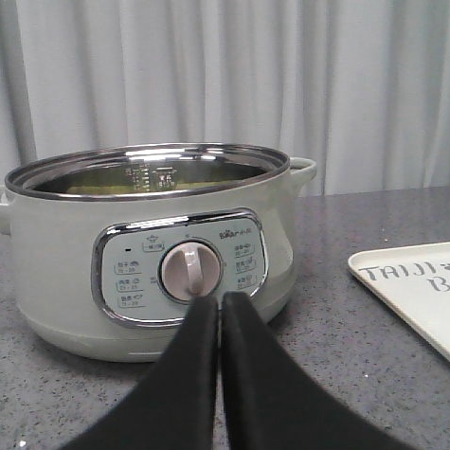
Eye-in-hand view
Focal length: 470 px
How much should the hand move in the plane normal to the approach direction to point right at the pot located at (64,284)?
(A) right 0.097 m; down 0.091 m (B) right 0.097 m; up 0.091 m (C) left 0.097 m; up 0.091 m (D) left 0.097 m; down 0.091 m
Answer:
(D)
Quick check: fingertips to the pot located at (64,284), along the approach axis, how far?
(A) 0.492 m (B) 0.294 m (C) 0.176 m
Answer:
(C)
